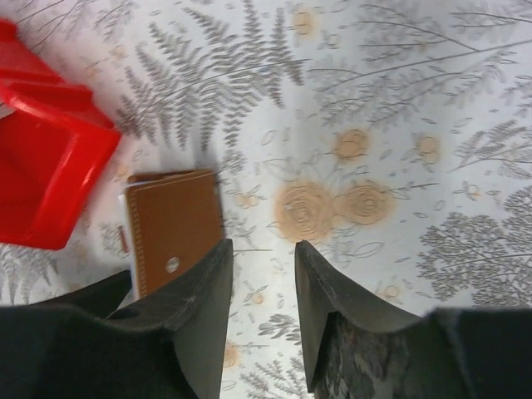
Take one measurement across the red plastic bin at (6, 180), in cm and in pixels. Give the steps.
Physical size ≈ 17.8 cm
Edges: (14, 27), (14, 243)
Size in pixels = 243 - 27 = 216 px
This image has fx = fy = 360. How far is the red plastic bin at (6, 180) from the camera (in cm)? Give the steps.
Depth = focal length · physical size / size in pixels = 360 · 17.8 / 216 = 29.7 cm
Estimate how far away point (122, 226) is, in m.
0.302
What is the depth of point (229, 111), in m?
0.249
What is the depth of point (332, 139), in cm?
23.0
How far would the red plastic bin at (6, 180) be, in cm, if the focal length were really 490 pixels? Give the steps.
Depth = focal length · physical size / size in pixels = 490 · 17.8 / 216 = 40.4 cm
